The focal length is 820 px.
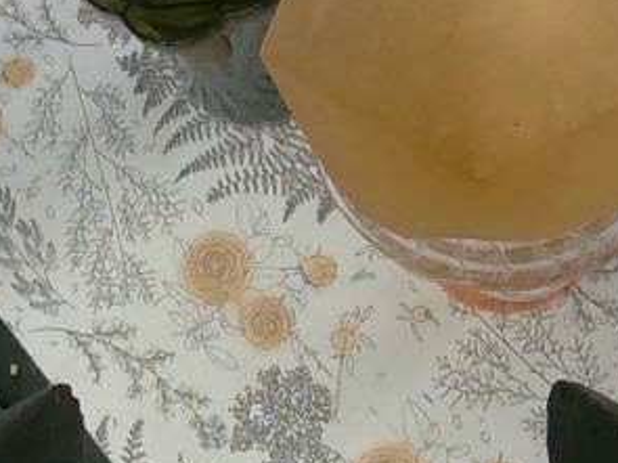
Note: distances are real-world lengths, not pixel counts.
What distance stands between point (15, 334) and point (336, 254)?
190 millimetres

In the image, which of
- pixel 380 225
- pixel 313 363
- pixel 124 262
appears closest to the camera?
pixel 380 225

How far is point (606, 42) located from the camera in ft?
0.622

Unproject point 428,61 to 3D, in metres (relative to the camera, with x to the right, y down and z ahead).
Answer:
(0.028, -0.040, 0.199)

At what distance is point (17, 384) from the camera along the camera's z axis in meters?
0.464

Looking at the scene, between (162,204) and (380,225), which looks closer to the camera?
(380,225)

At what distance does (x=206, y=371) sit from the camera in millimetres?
437

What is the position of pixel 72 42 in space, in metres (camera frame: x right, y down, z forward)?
(-0.139, -0.110, 0.492)

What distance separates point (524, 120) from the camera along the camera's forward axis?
0.186 m

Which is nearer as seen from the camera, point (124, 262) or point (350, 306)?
point (350, 306)

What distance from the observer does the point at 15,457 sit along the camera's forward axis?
0.376 feet

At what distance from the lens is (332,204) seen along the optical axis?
43.9 centimetres

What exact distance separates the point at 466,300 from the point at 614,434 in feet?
0.988

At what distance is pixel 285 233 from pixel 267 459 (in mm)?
120

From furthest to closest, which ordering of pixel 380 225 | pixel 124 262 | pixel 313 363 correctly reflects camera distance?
pixel 124 262
pixel 313 363
pixel 380 225

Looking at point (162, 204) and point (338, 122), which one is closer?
point (338, 122)

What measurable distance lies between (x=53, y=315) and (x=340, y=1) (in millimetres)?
312

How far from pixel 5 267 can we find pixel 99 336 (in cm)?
7.3

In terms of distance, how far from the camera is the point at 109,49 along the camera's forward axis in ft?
1.592

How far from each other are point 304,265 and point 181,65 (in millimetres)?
135

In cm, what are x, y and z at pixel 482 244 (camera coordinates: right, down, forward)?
(4.0, 0.3, 18.8)

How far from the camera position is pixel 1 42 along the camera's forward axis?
0.503 m

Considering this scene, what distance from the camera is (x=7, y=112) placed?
1.618 feet
